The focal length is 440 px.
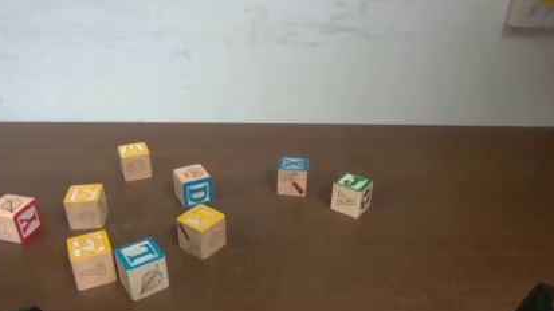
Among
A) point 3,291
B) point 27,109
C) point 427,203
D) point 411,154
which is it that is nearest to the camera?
point 3,291

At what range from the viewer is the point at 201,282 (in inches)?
13.41

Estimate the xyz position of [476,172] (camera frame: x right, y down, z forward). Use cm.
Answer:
(23.5, 2.0, 52.0)

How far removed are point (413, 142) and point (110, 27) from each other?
424 millimetres

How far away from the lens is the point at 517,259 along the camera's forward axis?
379 millimetres

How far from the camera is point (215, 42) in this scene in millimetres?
575

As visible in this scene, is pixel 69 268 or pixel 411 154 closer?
pixel 69 268

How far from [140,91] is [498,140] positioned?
497mm

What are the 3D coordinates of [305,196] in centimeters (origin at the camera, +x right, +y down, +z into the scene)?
(2.9, 4.3, 45.8)

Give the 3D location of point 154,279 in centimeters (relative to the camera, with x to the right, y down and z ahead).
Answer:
(-9.3, 9.4, 32.3)

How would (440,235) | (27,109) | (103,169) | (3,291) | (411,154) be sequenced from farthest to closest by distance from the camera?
1. (27,109)
2. (411,154)
3. (103,169)
4. (440,235)
5. (3,291)

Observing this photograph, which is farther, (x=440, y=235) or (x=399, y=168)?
(x=399, y=168)

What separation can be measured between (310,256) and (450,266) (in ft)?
0.39

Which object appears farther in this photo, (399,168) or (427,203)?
(399,168)

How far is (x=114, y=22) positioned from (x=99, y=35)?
1.09 inches

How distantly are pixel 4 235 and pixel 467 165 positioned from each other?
0.50 metres

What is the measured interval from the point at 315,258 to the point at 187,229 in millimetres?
112

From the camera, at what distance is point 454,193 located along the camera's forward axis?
0.47 metres

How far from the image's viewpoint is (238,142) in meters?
0.57

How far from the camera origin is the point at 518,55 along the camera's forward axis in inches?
23.66

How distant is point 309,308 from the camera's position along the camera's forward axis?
320 millimetres

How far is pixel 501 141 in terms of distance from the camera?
1.968 ft

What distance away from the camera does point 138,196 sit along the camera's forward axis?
44.8 centimetres
